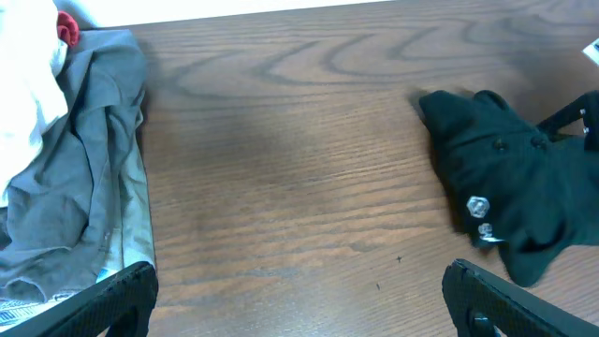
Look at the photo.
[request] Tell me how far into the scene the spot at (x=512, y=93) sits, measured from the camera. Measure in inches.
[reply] 17.7 inches.
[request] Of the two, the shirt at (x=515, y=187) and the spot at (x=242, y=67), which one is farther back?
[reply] The spot at (x=242, y=67).
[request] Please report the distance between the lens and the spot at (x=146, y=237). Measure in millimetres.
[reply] 288 millimetres.
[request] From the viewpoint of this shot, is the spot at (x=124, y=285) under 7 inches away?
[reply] Yes.
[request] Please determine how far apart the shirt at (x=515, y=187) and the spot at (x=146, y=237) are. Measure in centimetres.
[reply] 35.8 centimetres.
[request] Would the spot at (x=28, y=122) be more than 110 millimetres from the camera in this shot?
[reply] Yes.
